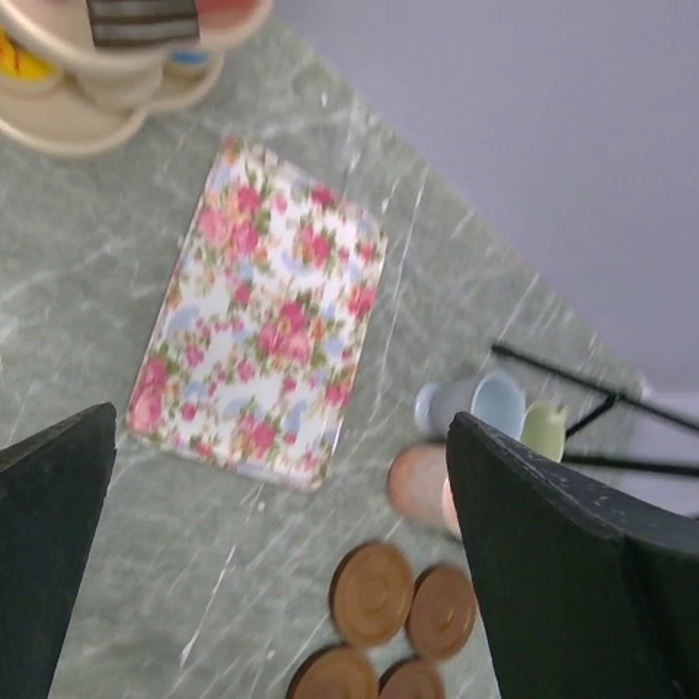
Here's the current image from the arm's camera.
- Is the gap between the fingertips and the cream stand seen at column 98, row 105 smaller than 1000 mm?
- yes
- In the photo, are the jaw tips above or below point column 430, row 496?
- above
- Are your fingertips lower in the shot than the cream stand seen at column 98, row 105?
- yes
